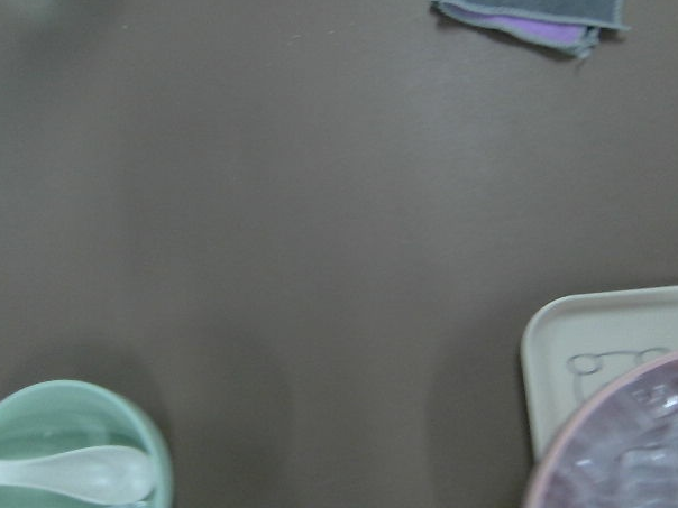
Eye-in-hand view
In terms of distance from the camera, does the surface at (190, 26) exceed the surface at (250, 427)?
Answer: yes
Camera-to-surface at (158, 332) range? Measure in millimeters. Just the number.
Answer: 362
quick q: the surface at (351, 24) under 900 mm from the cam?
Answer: yes
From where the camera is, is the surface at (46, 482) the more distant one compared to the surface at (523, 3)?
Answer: no
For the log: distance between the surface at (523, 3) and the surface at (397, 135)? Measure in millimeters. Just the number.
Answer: 133
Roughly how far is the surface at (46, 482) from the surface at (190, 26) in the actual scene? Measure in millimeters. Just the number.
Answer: 343
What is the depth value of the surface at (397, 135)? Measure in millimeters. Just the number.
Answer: 374
